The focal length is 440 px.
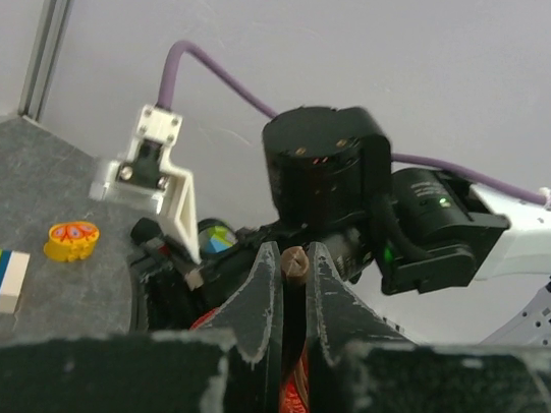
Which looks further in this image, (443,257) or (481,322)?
(481,322)

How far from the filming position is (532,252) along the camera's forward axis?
0.994 ft

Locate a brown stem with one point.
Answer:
(293,255)

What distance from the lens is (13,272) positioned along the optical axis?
0.515 meters

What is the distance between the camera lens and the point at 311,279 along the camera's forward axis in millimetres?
109

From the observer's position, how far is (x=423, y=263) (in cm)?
26.1

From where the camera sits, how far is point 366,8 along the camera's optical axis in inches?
24.55

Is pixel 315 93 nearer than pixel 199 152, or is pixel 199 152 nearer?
pixel 315 93

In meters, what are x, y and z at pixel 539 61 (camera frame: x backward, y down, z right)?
(-0.592, -0.205, 0.373)

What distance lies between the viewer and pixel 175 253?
245 millimetres

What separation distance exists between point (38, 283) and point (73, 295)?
43 millimetres

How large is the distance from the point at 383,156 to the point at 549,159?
538mm

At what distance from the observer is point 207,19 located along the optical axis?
690mm

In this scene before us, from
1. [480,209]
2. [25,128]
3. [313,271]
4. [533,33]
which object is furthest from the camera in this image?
[25,128]

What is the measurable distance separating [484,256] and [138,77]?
2.150 feet

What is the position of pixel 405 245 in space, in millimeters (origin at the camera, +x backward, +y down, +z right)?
(-262, 24, 79)

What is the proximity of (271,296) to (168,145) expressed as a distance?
0.483 feet

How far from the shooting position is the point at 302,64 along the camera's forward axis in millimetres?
679
